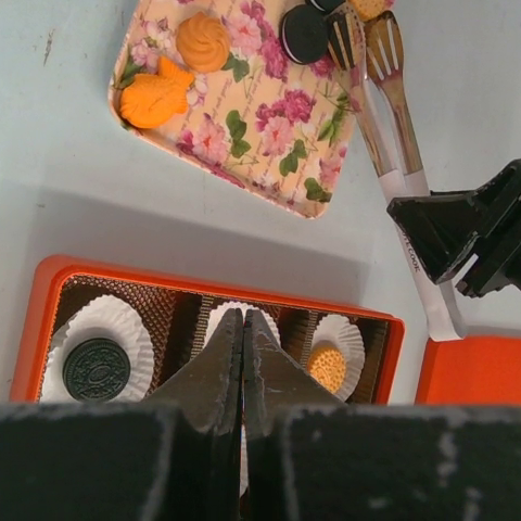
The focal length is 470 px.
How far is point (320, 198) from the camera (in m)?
0.425
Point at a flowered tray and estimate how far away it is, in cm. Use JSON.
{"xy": [261, 132], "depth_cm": 38.7}
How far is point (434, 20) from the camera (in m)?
0.492
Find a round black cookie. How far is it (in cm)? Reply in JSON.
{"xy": [98, 364], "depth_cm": 32.3}
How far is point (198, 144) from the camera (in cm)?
35.8
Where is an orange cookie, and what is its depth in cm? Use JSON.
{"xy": [203, 38], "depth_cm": 33.5}
